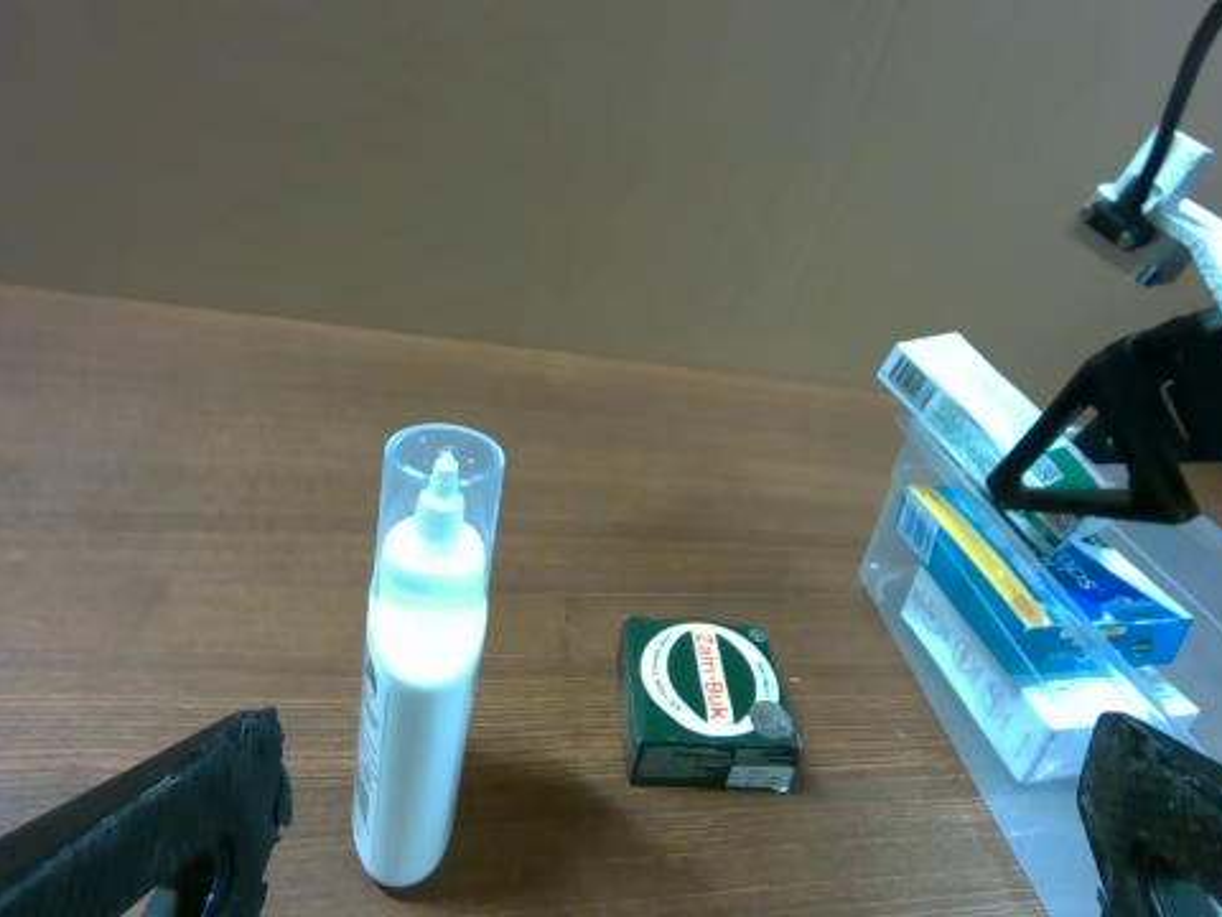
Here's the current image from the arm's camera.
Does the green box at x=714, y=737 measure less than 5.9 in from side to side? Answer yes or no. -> Yes
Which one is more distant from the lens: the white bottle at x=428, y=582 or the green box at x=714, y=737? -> green box
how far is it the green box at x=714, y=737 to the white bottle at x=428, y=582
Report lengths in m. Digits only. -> 0.140
